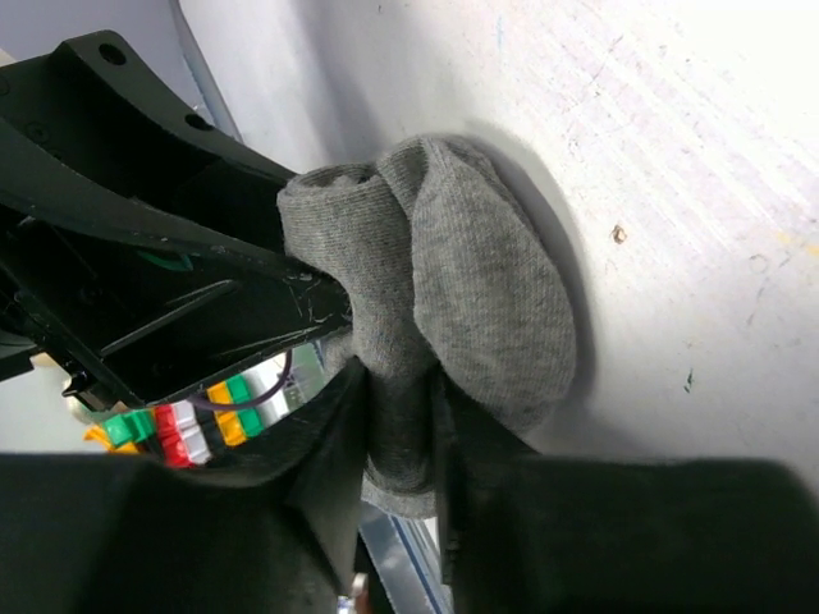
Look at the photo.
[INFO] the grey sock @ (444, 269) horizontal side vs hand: right
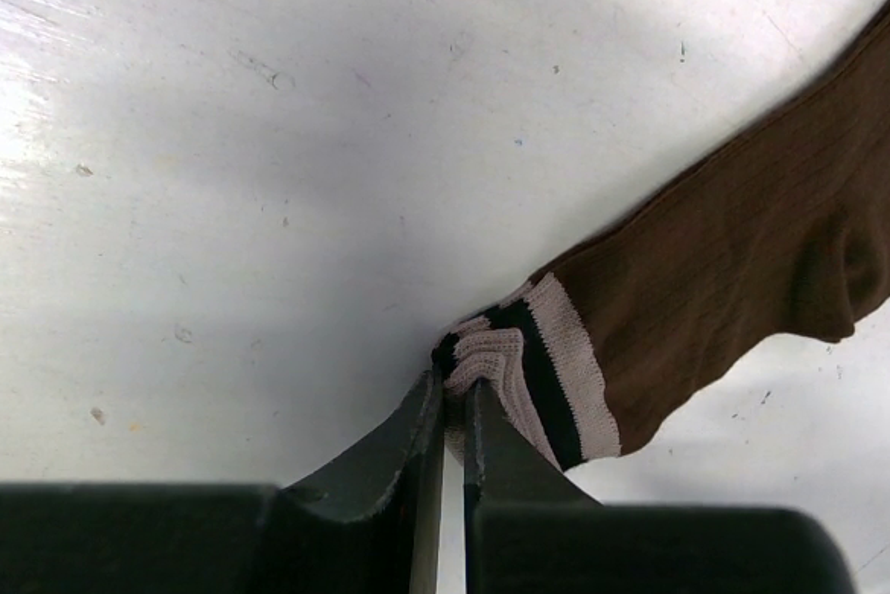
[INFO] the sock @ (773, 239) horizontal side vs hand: right
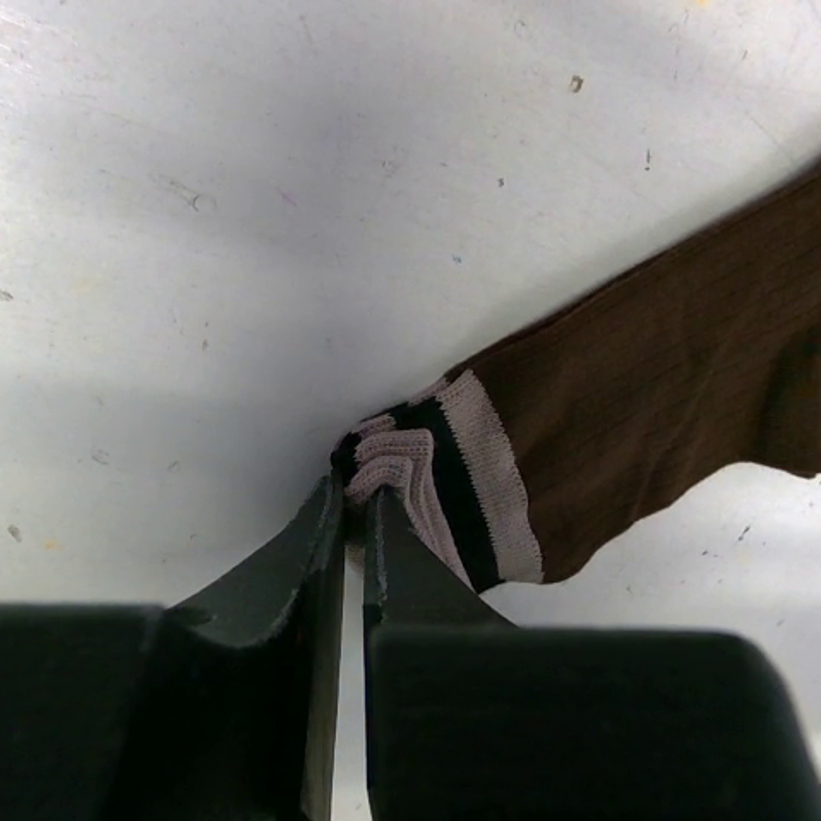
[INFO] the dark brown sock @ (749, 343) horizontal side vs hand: right
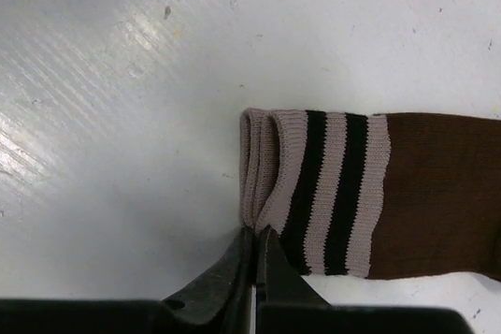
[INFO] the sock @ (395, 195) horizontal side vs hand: right
